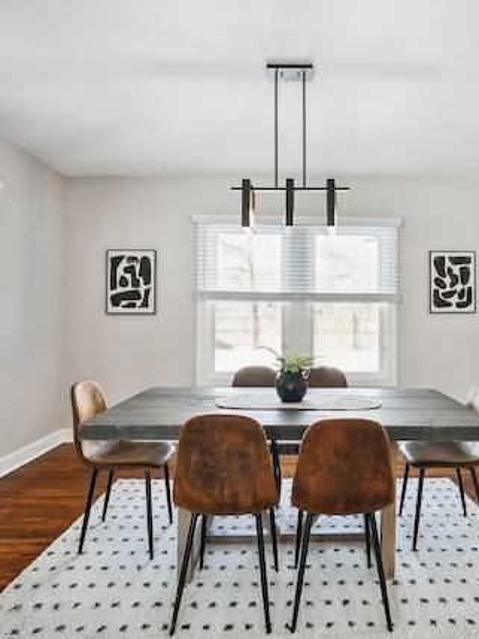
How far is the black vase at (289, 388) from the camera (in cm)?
249.0
